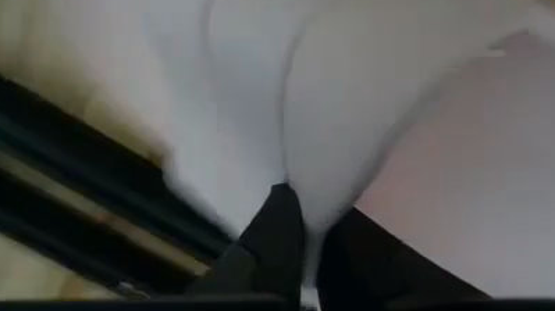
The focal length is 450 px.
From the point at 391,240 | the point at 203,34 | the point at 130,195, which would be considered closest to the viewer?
the point at 391,240

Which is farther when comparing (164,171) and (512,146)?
(164,171)

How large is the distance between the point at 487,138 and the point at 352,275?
0.123 meters

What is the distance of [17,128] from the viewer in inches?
7.38

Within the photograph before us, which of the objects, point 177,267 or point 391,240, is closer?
point 391,240

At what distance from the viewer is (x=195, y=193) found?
0.201 m

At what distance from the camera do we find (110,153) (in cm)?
20.2

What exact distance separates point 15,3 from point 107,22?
1.43 inches

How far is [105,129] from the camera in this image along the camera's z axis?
0.205 meters

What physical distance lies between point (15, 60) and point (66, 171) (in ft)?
0.170

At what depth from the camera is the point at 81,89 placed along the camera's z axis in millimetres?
194

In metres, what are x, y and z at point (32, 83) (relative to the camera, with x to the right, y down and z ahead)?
(-0.108, -0.031, 0.193)

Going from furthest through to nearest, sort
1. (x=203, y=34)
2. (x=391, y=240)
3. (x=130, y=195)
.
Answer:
(x=130, y=195) > (x=203, y=34) > (x=391, y=240)

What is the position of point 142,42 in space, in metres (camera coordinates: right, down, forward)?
(-0.053, -0.045, 0.174)

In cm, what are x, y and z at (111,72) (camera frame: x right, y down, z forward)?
(-7.0, -3.5, 18.7)

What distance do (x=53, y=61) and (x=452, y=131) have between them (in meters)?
0.165

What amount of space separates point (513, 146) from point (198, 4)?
5.00 inches

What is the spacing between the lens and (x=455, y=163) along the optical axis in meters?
0.177

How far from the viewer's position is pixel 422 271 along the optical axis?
0.066 meters

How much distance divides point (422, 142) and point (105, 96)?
5.28 inches

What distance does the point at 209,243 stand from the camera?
20.3 cm

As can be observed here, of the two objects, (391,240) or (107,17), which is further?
(107,17)

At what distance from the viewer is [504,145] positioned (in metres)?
0.170
